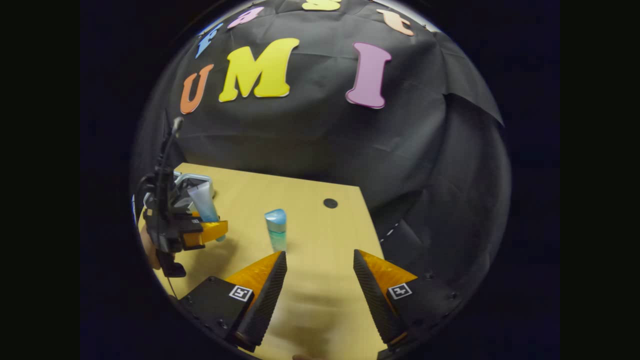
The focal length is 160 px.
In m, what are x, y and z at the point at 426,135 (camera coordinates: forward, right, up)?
(0.576, 0.486, 0.249)

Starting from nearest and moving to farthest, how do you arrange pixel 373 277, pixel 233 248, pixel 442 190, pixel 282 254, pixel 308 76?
pixel 373 277, pixel 282 254, pixel 233 248, pixel 308 76, pixel 442 190

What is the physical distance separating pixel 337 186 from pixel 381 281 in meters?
0.594

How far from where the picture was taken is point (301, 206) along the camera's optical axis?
52.7 cm

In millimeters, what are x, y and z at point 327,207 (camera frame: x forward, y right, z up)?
(538, 23, -96)

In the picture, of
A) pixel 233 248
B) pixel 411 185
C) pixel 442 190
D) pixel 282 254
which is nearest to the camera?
pixel 282 254

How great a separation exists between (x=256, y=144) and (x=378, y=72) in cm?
59.9

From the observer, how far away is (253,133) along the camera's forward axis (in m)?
0.580

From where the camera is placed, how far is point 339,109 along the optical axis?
0.522m

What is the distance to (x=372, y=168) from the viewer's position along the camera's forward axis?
670 mm

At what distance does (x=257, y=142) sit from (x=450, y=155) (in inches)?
35.35

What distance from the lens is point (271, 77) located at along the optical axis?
0.446 meters

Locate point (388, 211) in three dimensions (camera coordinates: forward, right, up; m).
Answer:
(0.827, 0.387, -0.185)

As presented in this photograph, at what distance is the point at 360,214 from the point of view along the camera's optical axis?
20.85 inches

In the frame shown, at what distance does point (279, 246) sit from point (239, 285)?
0.266 meters

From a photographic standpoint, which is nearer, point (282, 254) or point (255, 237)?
point (282, 254)

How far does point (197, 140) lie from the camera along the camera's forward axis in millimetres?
592

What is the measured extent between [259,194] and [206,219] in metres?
0.327

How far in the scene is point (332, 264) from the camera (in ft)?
1.131

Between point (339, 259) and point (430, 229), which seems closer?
point (339, 259)

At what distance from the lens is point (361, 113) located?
53.1cm

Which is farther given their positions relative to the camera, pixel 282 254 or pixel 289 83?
pixel 289 83

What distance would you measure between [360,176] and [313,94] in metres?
0.439
